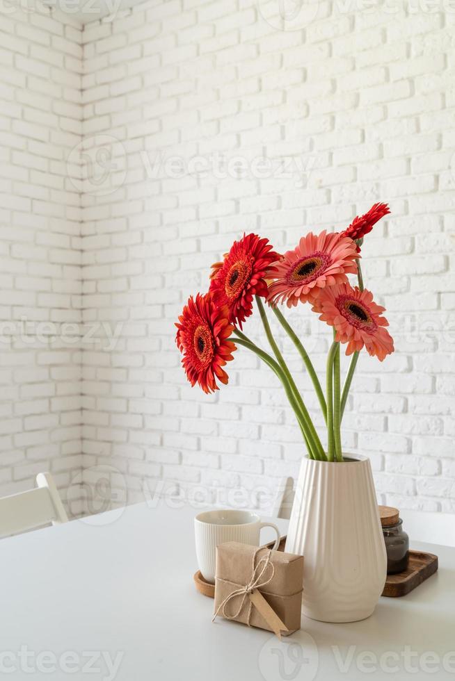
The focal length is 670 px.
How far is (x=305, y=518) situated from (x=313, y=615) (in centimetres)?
15

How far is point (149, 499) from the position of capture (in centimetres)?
297

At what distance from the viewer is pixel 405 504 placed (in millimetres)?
2324

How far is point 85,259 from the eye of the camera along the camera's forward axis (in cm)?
328

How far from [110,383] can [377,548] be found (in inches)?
90.4

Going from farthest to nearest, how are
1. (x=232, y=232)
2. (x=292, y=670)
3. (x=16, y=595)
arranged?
(x=232, y=232)
(x=16, y=595)
(x=292, y=670)

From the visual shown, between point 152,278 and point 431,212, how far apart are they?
1.28 m

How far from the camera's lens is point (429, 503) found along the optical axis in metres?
2.28

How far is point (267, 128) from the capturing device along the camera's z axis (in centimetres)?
266

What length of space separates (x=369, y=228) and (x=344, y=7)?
70.2 inches

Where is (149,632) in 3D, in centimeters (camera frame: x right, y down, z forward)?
(-12, 43, 98)

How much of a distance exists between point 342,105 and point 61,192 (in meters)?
1.43

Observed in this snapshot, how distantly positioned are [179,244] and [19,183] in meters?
0.78

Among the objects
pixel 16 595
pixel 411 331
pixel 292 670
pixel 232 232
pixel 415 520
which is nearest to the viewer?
pixel 292 670

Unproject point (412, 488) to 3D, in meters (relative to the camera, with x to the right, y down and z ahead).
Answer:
(0.64, 0.52, 2.31)

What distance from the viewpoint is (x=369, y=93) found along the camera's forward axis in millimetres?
2412

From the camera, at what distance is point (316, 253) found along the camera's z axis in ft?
3.29

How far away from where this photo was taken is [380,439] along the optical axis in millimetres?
2377

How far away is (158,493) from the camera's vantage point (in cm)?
297

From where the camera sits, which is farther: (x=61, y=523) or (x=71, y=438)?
(x=71, y=438)

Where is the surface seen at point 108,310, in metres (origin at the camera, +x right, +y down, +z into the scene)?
(-0.57, -0.14, 3.19)

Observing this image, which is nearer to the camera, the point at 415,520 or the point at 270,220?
the point at 415,520

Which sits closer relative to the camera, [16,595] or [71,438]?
[16,595]
